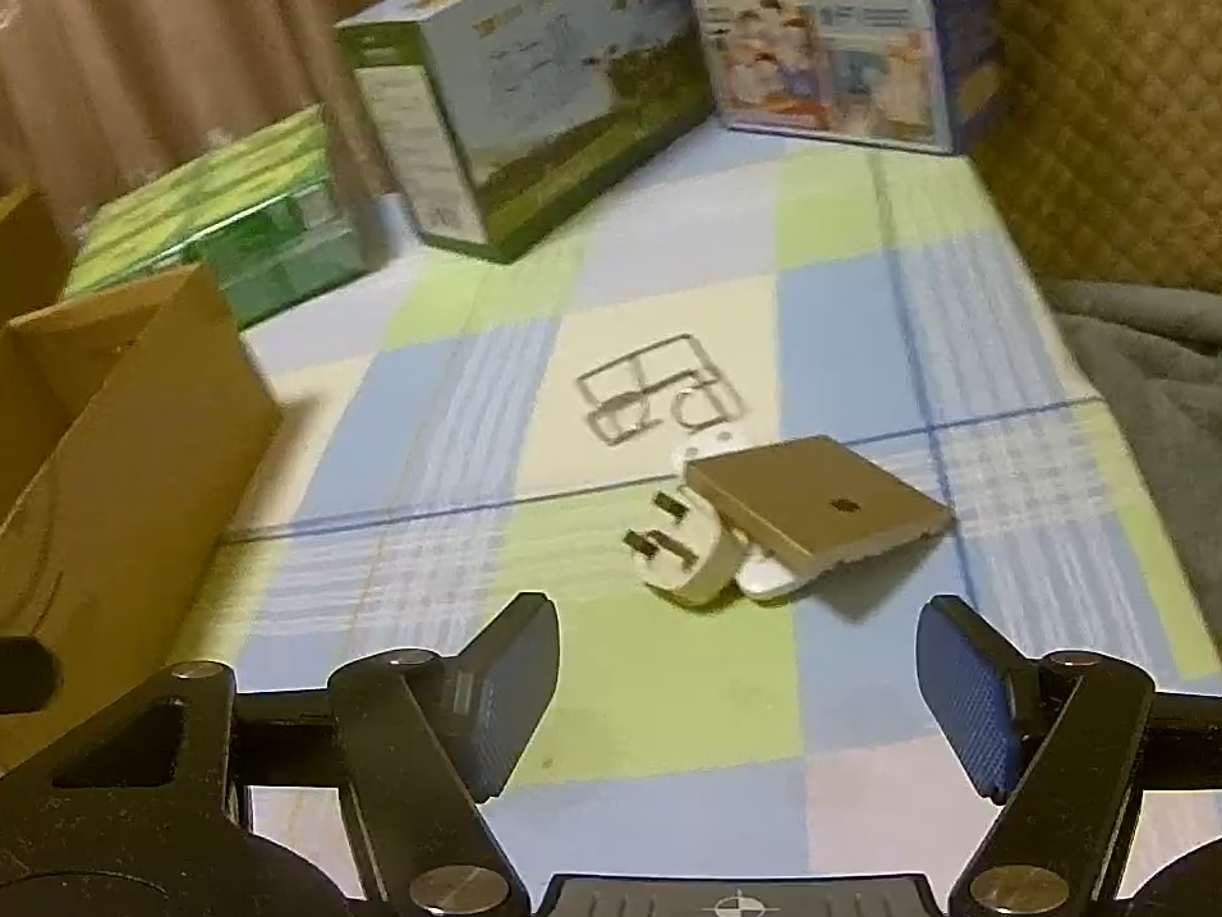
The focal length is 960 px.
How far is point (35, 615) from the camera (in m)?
0.359
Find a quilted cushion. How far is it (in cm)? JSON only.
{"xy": [1162, 143], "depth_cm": 78.5}
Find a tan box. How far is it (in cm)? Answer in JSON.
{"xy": [69, 490], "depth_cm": 39.9}
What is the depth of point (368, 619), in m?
0.454
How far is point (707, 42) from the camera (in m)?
0.772
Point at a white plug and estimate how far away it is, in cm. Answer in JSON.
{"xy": [687, 553], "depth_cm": 40.7}
